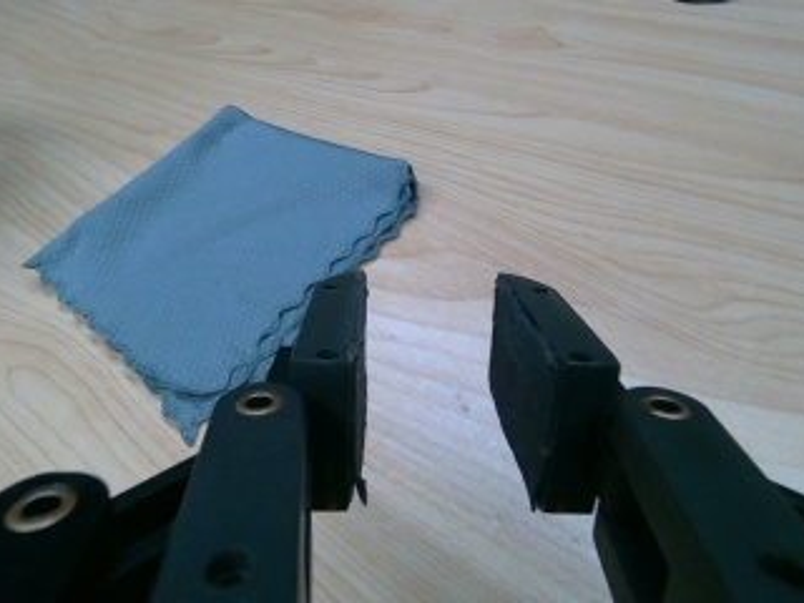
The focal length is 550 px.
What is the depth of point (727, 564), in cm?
4.6
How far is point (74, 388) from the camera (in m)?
0.195
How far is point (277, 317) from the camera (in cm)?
19.8
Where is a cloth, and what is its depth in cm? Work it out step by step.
Pixel: (189, 265)
Opposite edges: (114, 346), (333, 146)
Size in pixels = √((333 - 114)² + (346 - 146)²) = 297 px
Physical size ≈ 13.0 cm
Depth = focal length × physical size / size in pixels = 550 × 13.0 / 297 = 24.1 cm
